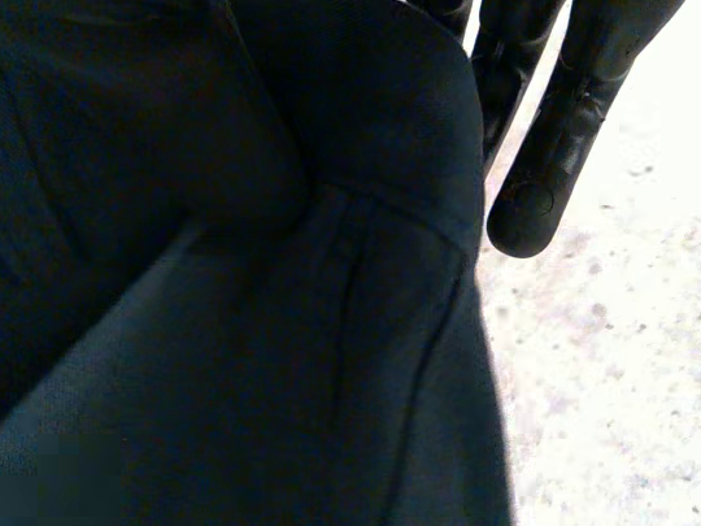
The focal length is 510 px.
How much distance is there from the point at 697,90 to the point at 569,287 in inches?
10.76

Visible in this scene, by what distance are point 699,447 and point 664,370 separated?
0.077 m

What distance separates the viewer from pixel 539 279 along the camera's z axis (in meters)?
0.595

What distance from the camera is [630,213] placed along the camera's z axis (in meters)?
0.569

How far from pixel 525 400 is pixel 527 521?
124 mm

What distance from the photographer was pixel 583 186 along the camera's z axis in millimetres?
597

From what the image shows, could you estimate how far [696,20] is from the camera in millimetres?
584

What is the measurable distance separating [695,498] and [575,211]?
31.5cm

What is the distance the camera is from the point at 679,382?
1.692ft

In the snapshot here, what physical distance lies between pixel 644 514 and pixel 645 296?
21.9cm

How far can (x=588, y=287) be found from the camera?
0.571 meters

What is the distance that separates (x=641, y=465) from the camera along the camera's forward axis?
0.515m

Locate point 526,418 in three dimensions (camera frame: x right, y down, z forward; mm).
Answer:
(196, 173, 569)

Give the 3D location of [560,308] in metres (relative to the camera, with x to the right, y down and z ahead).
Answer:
(0.240, 0.052, 0.579)

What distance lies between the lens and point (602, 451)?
0.531 meters

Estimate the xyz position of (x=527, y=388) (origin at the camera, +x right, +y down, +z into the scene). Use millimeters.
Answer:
(200, 142, 575)

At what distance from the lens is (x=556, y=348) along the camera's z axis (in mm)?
571

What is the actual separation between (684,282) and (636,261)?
5.1 centimetres
